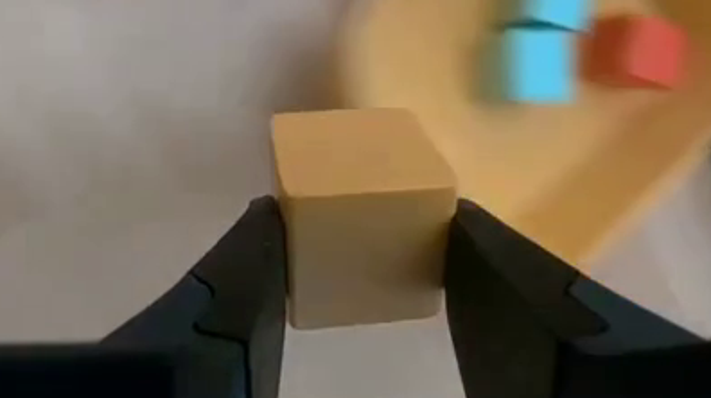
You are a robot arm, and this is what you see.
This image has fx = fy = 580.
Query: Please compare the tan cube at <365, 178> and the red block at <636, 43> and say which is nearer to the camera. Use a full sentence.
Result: Between the tan cube at <365, 178> and the red block at <636, 43>, the one that comes first in depth is the tan cube.
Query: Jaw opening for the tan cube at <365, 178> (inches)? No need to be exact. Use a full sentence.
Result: The true width of the tan cube at <365, 178> is 1 inch.
